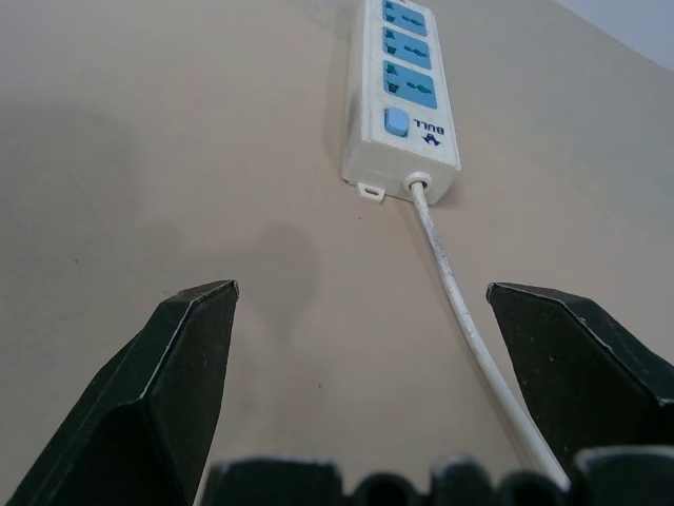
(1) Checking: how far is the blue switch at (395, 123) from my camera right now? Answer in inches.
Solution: The blue switch at (395, 123) lies at roughly 7.6in from the camera.
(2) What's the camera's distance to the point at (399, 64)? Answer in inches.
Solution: The depth of the point at (399, 64) is 9.0in.
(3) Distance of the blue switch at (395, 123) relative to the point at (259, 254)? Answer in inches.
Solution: The blue switch at (395, 123) lies at a distance from the point at (259, 254) of about 3.4in.
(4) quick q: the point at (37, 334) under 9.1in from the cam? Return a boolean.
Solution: True
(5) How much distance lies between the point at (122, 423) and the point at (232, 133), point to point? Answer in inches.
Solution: distance from the point at (122, 423) to the point at (232, 133) is roughly 6.9in
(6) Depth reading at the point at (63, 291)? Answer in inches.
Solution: The point at (63, 291) has a depth from the camera of 5.6in.
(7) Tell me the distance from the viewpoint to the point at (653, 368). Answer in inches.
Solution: From where the picture was taken, the point at (653, 368) is about 2.4in away.
